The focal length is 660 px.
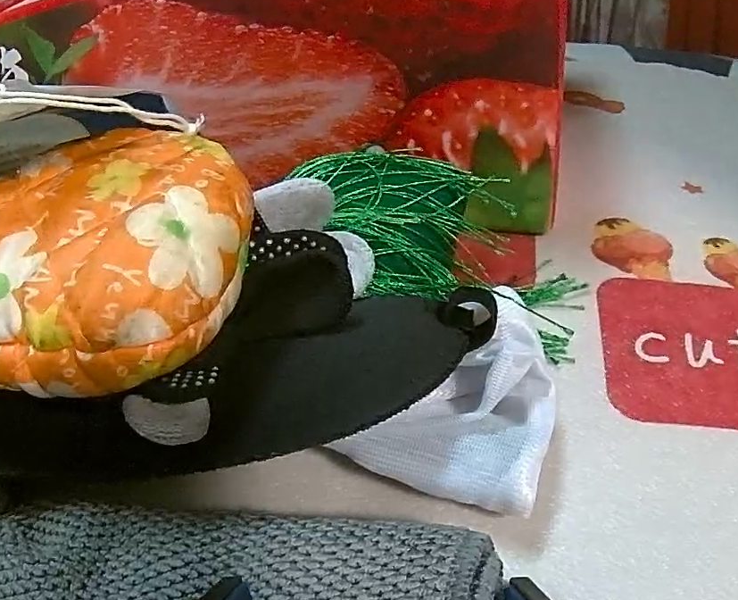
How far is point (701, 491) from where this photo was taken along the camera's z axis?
0.602 feet

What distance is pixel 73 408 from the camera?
17.2 centimetres

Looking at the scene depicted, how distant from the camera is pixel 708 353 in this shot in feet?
0.755

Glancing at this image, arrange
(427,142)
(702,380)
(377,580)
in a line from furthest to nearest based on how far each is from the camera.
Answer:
(427,142) > (702,380) > (377,580)

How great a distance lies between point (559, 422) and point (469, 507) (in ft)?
0.148

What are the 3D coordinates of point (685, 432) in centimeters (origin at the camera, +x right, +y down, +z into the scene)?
(10.5, 4.0, 20.2)

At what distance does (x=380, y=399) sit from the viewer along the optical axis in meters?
0.170

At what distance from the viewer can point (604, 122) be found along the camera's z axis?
1.301 feet

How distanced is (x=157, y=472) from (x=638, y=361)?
0.168 m

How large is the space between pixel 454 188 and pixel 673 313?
0.099 meters

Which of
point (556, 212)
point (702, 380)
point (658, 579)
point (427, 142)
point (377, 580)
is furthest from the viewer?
point (556, 212)

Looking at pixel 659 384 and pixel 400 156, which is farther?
pixel 400 156

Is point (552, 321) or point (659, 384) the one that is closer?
point (659, 384)

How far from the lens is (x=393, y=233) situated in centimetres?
23.8

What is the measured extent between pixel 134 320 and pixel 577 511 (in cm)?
13.4

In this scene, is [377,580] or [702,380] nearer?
[377,580]

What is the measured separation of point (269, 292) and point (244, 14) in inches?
5.28

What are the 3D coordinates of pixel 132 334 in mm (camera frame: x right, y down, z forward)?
(-55, 7, 151)

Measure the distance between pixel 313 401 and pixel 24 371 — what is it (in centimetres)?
7.5

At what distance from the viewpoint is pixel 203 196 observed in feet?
0.565

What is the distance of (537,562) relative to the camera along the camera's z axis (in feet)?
0.564

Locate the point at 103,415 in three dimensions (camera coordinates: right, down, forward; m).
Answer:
(-0.073, 0.029, 0.171)

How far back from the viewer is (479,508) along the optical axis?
0.187 m
